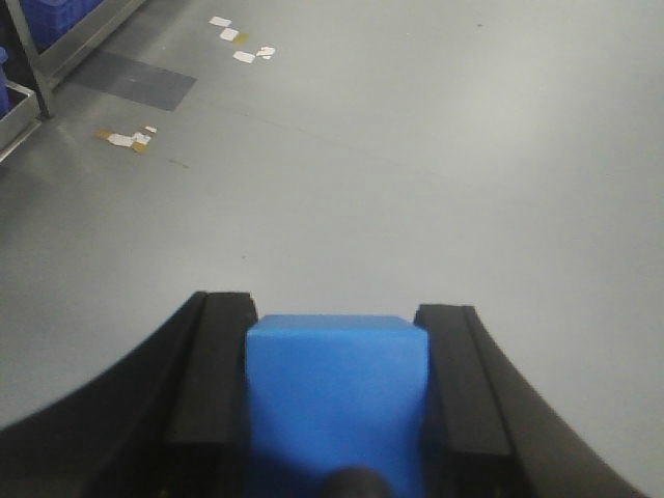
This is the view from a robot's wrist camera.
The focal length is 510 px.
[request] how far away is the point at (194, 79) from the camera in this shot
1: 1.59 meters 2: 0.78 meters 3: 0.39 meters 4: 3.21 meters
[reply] 1
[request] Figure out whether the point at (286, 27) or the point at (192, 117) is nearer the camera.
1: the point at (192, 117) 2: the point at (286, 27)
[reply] 1
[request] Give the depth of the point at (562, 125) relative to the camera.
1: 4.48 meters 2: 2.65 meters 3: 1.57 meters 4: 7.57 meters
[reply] 3
